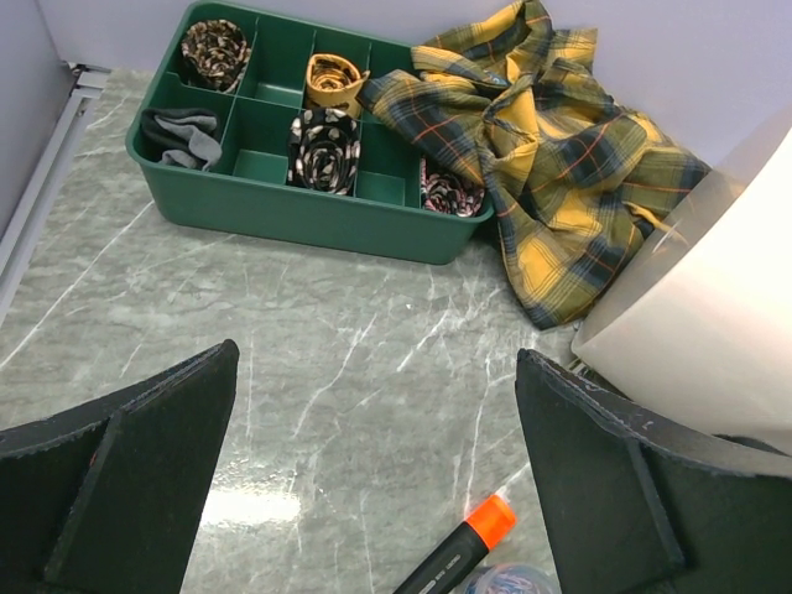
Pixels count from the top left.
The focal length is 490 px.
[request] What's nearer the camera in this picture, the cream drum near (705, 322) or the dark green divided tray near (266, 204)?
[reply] cream drum
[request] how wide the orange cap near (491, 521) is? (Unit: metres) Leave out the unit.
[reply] 0.030
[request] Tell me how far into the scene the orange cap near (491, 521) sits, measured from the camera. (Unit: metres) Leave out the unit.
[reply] 0.358
